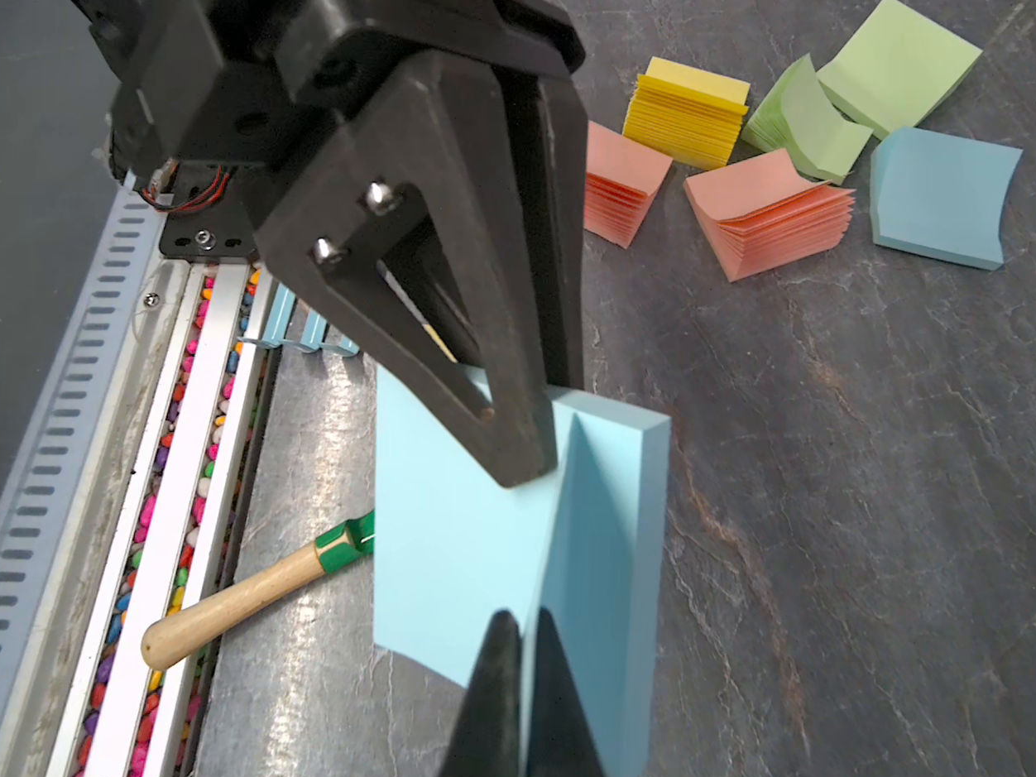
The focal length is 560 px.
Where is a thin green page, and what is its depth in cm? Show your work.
Pixel: (903, 59)
Edge pixels: (857, 31), (937, 104)
Apparent span = √((937 − 857)² + (104 − 31)²) = 108 px
True span ≈ 7.6 cm
Depth = focal length × true span ÷ apparent span = 560 × 7.6 ÷ 108 = 39.4 cm
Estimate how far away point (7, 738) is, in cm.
27.8
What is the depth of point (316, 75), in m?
0.10
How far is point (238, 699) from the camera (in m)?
0.28
